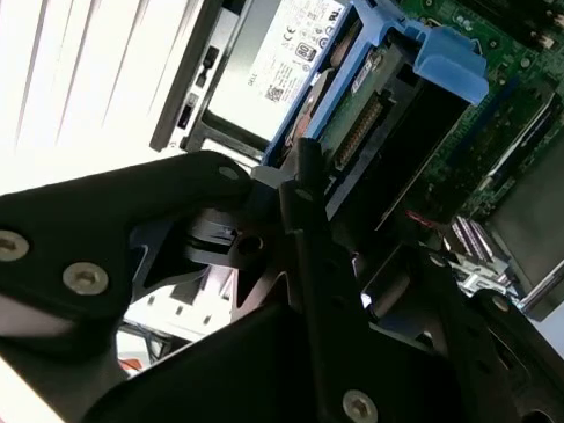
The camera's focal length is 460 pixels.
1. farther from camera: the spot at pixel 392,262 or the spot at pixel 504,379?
the spot at pixel 392,262
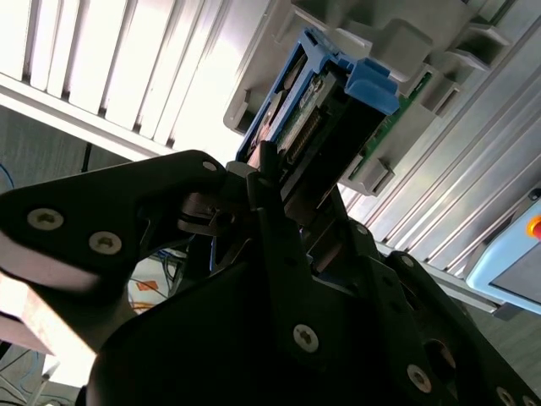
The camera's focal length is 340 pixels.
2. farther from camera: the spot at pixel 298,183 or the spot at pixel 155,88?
the spot at pixel 155,88
